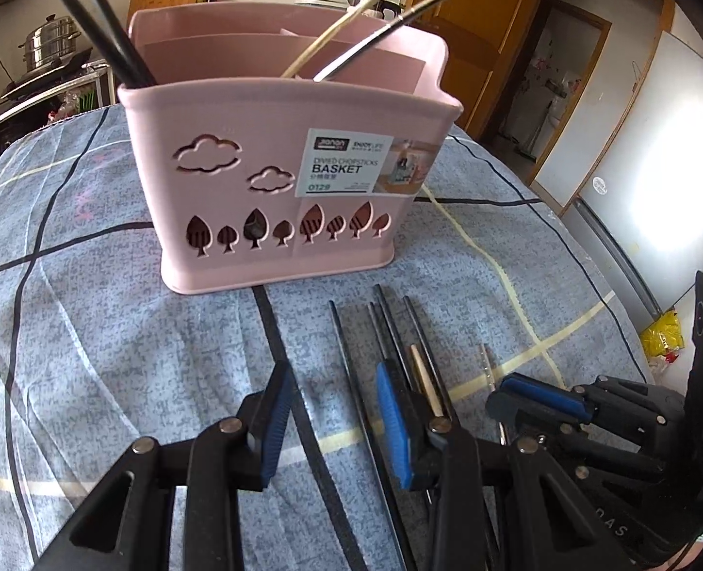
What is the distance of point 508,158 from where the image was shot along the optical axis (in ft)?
9.04

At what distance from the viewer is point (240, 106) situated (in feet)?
0.27

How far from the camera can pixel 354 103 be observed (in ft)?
0.32

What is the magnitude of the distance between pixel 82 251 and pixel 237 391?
0.14m

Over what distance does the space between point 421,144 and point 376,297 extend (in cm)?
8.8

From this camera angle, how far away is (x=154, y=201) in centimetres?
10.2

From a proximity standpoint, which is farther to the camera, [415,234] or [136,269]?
[415,234]

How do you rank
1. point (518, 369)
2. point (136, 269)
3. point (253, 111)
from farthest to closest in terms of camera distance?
point (518, 369), point (136, 269), point (253, 111)

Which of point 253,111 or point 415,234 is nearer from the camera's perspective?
point 253,111

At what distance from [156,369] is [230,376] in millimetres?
36

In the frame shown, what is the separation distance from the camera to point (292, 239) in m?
0.15

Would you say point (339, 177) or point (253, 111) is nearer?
point (253, 111)

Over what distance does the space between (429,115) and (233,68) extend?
0.09 m

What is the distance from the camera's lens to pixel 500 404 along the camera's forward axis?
134 millimetres

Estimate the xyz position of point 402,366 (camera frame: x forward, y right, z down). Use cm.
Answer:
(14.8, 2.7, 4.1)

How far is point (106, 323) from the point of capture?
115mm

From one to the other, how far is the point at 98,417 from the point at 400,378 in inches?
5.29

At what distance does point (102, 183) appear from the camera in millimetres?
171

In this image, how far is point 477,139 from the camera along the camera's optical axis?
165.2cm

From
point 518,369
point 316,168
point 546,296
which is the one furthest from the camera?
point 546,296

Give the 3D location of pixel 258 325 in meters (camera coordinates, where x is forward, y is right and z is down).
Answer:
(0.142, -0.046, 0.020)

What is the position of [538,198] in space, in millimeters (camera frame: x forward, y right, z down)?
(340, 258, -119)

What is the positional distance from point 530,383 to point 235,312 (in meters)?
0.16
